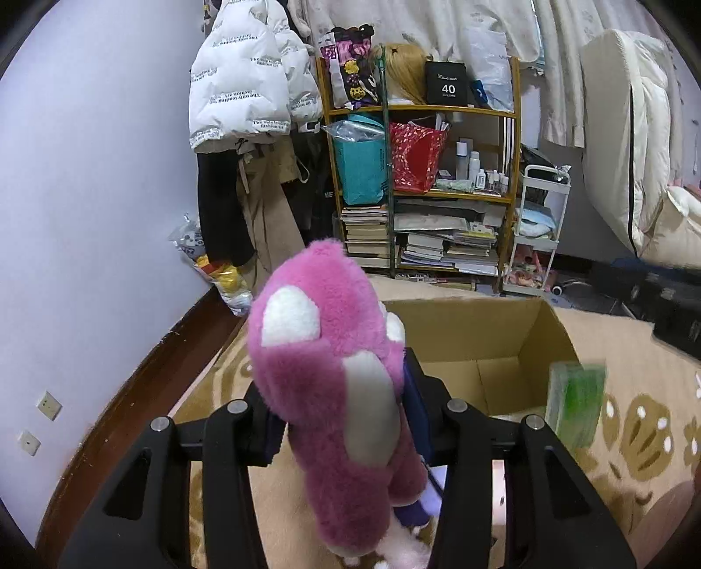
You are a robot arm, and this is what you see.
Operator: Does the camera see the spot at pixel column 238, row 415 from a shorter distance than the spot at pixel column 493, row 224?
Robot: Yes.
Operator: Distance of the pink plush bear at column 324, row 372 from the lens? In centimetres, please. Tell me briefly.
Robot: 7.4 centimetres, roughly.
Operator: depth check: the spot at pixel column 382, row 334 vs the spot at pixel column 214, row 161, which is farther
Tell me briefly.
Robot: My answer is the spot at pixel column 214, row 161.
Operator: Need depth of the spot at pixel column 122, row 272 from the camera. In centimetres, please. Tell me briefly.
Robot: About 73.9 centimetres.
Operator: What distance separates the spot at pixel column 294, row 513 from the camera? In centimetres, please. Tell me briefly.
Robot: Roughly 20.5 centimetres.
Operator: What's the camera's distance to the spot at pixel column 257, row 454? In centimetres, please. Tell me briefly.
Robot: 6.1 centimetres.
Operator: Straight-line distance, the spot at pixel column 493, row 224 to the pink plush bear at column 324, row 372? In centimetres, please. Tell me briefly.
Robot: 111.4 centimetres
